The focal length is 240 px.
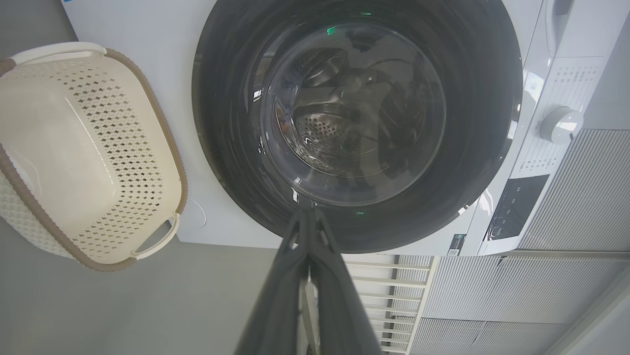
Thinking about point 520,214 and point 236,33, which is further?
point 520,214

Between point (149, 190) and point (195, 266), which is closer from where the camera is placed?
point (149, 190)

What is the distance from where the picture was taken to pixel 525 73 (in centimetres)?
30.8

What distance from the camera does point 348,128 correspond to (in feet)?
1.307

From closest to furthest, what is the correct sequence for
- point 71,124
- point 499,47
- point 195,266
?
point 499,47, point 71,124, point 195,266

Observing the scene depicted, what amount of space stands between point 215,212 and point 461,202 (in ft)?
1.526

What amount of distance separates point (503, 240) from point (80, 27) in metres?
0.823

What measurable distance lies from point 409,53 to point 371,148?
0.494 ft

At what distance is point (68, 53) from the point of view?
0.835ft

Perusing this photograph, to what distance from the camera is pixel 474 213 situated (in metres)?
0.433

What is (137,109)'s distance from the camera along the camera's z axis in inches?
15.14

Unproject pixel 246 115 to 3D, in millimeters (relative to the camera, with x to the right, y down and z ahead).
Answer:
(-103, -85, 364)

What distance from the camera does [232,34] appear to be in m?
0.299

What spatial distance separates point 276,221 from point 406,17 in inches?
14.26

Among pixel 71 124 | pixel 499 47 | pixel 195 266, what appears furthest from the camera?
pixel 195 266

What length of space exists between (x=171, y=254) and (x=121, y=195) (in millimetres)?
207

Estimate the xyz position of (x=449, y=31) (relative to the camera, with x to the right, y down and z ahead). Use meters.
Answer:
(0.162, -0.168, 0.281)

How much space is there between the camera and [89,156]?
400 millimetres

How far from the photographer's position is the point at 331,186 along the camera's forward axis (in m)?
0.438

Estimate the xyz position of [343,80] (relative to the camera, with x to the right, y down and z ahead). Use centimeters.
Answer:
(4.4, -14.0, 36.4)

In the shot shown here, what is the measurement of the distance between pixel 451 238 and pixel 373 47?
38.5 centimetres

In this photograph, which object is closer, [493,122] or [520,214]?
[493,122]

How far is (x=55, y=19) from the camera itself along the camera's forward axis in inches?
13.28
